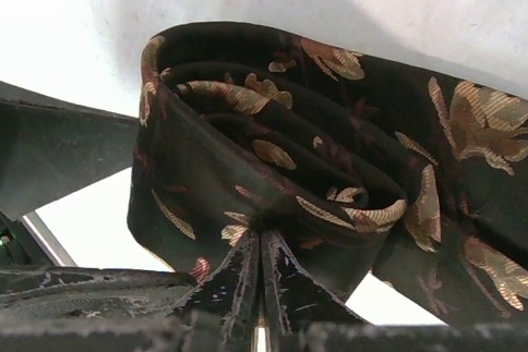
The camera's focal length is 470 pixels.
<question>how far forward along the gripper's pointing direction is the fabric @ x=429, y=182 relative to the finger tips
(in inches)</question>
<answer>0.2 in</answer>
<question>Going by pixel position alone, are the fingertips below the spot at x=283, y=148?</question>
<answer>yes</answer>
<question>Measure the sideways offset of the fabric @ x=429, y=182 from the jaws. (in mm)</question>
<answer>49 mm to the right</answer>
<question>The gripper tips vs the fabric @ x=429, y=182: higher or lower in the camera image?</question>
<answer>lower</answer>
